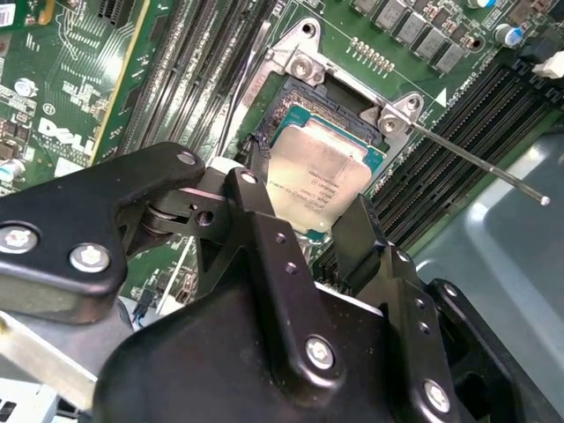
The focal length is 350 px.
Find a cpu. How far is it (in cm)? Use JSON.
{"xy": [322, 172], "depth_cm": 14.8}
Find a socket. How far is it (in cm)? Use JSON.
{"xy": [284, 102], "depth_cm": 15.3}
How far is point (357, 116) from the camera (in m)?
0.158
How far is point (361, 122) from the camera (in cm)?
15.8
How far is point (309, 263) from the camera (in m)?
0.206
